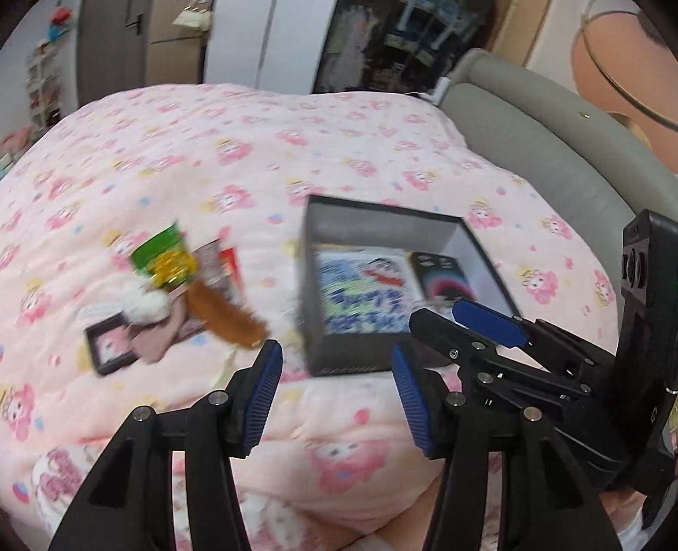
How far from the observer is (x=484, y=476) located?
1.77 inches

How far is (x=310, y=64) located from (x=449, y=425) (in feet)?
6.678

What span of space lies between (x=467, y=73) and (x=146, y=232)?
152.3cm

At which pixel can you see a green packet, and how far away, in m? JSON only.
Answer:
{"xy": [165, 255], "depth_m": 0.333}

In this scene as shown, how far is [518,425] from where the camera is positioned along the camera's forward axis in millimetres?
62

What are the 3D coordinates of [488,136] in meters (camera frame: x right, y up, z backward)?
(0.628, 0.583, -0.899)

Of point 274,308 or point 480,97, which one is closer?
point 274,308

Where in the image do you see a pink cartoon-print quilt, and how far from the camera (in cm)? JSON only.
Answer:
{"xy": [248, 167], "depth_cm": 53.7}

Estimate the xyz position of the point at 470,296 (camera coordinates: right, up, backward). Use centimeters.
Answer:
(22.9, -3.7, -43.2)

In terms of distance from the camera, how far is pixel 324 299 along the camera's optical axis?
14.05 inches

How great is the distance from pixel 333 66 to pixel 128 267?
6.235ft

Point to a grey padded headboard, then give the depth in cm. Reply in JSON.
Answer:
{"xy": [535, 136], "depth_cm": 71.1}

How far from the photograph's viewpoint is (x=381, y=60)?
150.1cm

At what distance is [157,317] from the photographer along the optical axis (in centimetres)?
27.0

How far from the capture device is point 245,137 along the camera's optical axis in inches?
22.44

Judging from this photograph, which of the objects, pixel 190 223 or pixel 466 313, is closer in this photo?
pixel 466 313

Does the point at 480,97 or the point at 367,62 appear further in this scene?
the point at 367,62

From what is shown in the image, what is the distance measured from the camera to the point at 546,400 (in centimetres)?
7.3

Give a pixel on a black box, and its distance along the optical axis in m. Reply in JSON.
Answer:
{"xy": [337, 352], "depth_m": 0.275}

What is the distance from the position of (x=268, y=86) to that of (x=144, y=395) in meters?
1.966

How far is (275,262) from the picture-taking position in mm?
419
